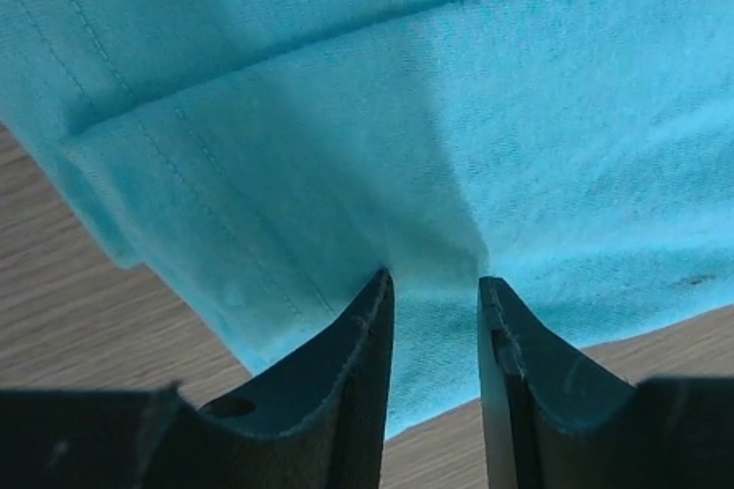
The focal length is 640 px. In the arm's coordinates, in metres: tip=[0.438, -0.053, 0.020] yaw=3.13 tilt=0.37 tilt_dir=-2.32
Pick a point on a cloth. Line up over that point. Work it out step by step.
Cloth: at (630, 65)
Spot straight below the gripper: (436, 277)
Error right in the picture ≈ 0.040 m
Error up in the picture ≈ 0.050 m
Picture right, in the arm's axes = (cos(yaw), sin(yaw)) = (cos(3.13), sin(3.13)) = (-1.000, 0.012)
Picture up, in the arm's axes = (-sin(yaw), cos(yaw)) = (-0.012, -1.000)
Move = error right × picture right + error up × picture up = 0.040 × (-1.000, 0.012) + 0.050 × (-0.012, -1.000) = (-0.041, -0.050) m
New position = tip + move = (0.438, -0.053) + (-0.041, -0.050) = (0.397, -0.103) m
Distance to move = √((-0.041)² + (-0.050)²) = 0.065 m
Lined up before the move (within 0.02 m)? 0.065 ≥ 0.02, so no
